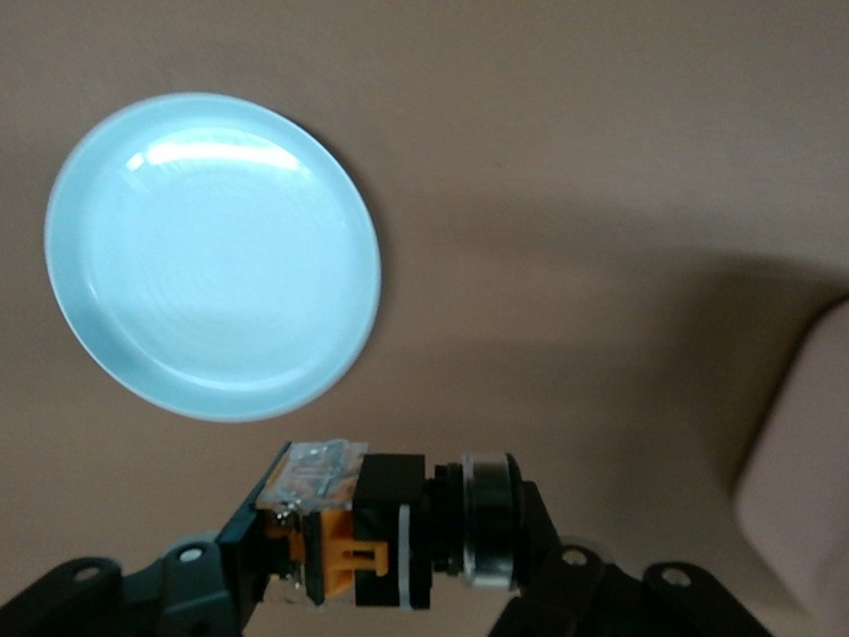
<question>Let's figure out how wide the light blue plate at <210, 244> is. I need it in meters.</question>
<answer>roughly 0.182 meters</answer>
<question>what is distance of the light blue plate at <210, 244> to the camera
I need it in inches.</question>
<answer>roughly 11.6 inches</answer>
